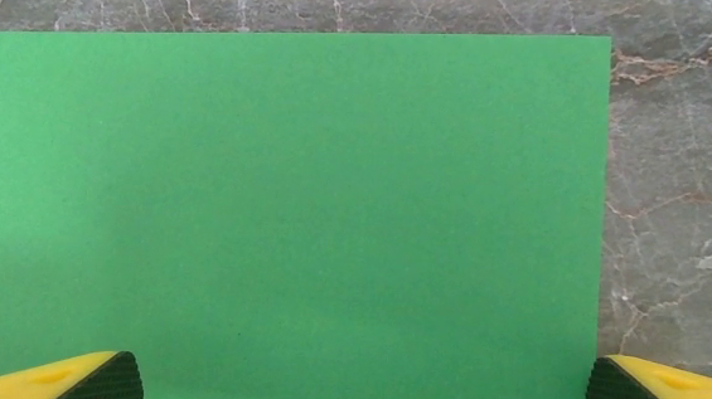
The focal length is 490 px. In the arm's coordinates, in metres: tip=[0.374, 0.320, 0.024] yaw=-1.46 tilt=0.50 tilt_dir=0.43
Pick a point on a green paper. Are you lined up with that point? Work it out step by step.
Green paper: at (334, 236)
Where the gripper would land: (368, 364)
Offset right in the picture ≈ -0.007 m
Offset up in the picture ≈ 0.026 m
Picture right, in the arm's axes = (cos(yaw), sin(yaw)) = (cos(-1.46), sin(-1.46)) = (0.111, -0.994)
Picture up, in the arm's axes = (-sin(yaw), cos(yaw)) = (0.994, 0.111)
Move = offset right × picture right + offset up × picture up = -0.007 × (0.111, -0.994) + 0.026 × (0.994, 0.111) = (0.025, 0.010) m
Target = tip + move = (0.374, 0.320) + (0.025, 0.010) = (0.399, 0.330) m
Length of the move = √(0.025² + 0.010²) = 0.027 m
Lined up (within 0.02 m)? 0.027 ≥ 0.02, so no
